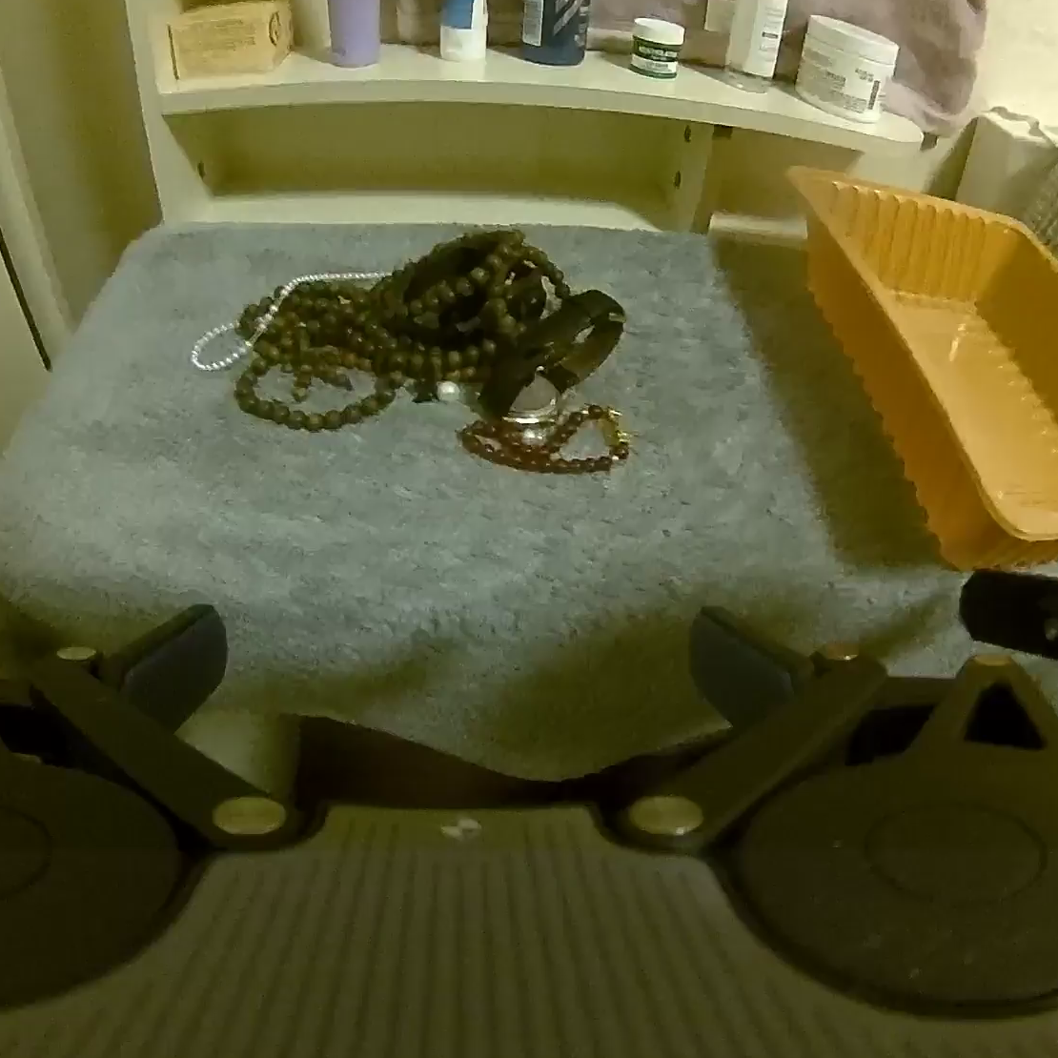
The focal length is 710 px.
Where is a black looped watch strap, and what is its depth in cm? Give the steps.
Location: (549, 349)
Edges: (487, 411), (618, 304)
Size in pixels = sqrt((618 - 487)**2 + (411 - 304)**2) = 169 px
Actual size ~ 7.2 cm
Depth = focal length * actual size / size in pixels = 710 * 7.2 / 169 = 30.2 cm
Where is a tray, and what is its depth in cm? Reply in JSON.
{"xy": [1041, 443], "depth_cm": 30.0}
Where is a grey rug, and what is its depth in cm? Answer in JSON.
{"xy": [417, 590], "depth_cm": 24.0}
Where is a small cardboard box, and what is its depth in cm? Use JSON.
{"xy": [226, 39], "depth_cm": 34.1}
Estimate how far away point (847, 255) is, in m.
0.292
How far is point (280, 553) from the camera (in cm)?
24.8
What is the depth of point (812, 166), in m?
0.447
